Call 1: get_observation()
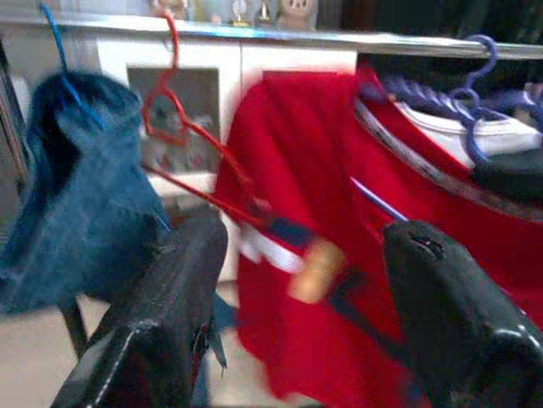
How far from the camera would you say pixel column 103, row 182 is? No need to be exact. approx. 28 centimeters
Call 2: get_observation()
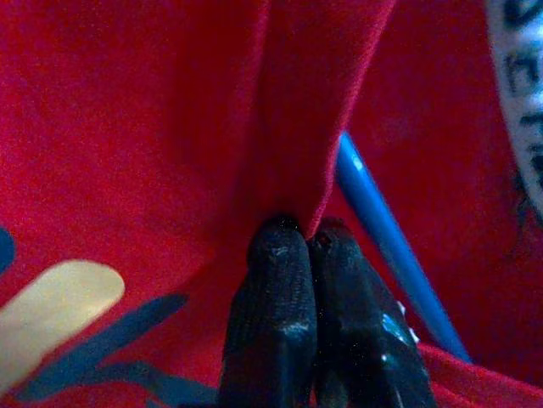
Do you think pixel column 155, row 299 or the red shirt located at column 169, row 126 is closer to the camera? the red shirt located at column 169, row 126
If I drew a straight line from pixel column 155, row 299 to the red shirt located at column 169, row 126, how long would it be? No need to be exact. approx. 6 centimeters
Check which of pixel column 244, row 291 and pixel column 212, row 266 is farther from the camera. pixel column 212, row 266
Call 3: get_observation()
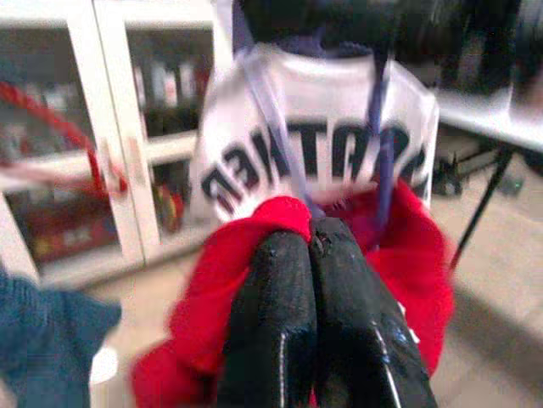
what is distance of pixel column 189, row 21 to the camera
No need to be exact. approx. 90 centimeters
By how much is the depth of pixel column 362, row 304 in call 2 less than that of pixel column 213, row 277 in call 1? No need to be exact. 3 centimeters
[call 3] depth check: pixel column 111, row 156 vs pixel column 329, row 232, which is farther pixel column 111, row 156
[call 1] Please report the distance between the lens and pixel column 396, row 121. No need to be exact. approx. 29 centimeters
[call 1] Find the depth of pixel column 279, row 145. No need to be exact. approx. 33 centimeters
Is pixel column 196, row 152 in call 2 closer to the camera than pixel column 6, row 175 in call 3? yes
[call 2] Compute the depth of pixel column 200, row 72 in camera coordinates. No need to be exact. approx. 8 centimeters
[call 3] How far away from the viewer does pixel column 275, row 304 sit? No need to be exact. approx. 6 centimeters
